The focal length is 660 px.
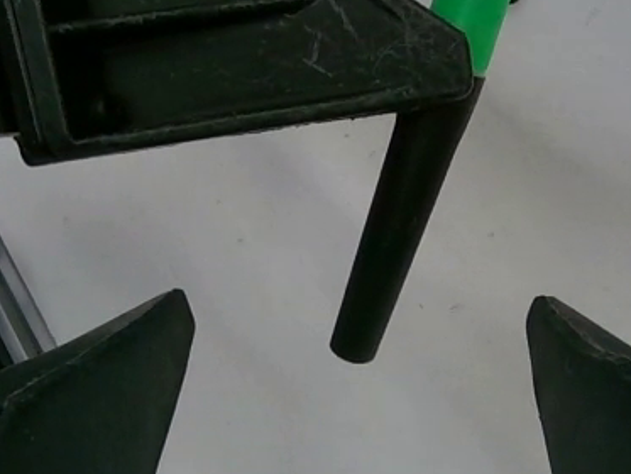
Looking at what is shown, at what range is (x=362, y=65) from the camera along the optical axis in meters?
0.130

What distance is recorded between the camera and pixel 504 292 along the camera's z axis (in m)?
0.342

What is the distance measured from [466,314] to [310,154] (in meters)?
0.145

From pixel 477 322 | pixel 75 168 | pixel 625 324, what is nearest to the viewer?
pixel 625 324

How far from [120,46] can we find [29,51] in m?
0.017

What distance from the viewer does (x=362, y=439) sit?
34.3 cm

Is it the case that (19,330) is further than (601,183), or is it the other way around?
(19,330)

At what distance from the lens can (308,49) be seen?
0.131 meters

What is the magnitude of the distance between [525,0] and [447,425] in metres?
0.262

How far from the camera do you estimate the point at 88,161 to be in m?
0.492

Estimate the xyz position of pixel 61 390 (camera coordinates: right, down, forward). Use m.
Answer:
(-0.035, 0.021, 0.095)

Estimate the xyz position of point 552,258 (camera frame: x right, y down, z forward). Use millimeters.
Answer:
(125, 11, 339)

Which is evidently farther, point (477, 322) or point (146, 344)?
point (477, 322)

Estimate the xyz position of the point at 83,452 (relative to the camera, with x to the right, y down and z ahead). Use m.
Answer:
(-0.034, 0.032, 0.101)

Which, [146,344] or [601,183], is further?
[601,183]

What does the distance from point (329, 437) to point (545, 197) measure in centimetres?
17.4

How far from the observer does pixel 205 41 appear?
13.4cm

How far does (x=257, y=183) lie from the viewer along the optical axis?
0.429 metres

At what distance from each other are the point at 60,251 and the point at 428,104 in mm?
392

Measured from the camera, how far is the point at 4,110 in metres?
0.131

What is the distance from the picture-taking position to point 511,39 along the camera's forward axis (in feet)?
1.301

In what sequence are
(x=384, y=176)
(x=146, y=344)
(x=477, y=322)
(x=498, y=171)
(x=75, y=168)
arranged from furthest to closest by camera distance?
1. (x=75, y=168)
2. (x=498, y=171)
3. (x=477, y=322)
4. (x=384, y=176)
5. (x=146, y=344)

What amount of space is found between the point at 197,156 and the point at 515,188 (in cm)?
21.4
